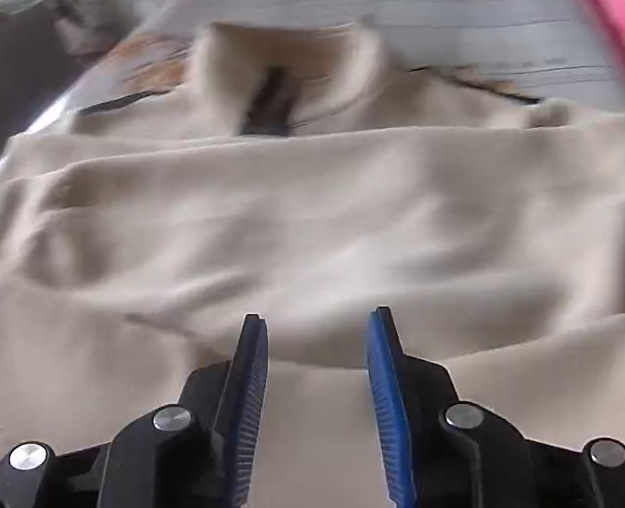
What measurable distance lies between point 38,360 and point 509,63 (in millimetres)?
413

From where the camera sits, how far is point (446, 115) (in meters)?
0.312

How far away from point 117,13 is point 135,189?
181.9 cm

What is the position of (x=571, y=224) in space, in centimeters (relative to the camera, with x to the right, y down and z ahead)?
(12.8, -1.2, 21.4)

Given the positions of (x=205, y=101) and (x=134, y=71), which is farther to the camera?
(x=134, y=71)

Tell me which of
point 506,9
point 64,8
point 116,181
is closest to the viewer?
point 116,181

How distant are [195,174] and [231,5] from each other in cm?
37.8

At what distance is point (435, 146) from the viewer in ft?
0.894

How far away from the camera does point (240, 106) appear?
35.8 centimetres

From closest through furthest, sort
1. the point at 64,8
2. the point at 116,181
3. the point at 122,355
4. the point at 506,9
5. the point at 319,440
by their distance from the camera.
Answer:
the point at 319,440 < the point at 122,355 < the point at 116,181 < the point at 506,9 < the point at 64,8

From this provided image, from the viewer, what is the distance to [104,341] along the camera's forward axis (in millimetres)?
221

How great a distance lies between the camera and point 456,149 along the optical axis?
268mm

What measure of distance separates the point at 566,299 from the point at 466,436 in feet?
0.487

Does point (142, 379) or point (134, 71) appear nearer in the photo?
point (142, 379)

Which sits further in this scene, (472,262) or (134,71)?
(134,71)

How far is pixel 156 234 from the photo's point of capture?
290 mm

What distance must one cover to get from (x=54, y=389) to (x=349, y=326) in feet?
0.519

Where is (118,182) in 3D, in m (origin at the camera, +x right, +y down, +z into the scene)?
(-0.138, -0.049, 0.322)

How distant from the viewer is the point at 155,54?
50.3 centimetres

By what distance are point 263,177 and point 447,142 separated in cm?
11.5

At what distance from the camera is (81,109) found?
44.7 centimetres

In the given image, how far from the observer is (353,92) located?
0.339 m

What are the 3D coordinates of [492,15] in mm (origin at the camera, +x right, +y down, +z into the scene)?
(188, -244, 433)
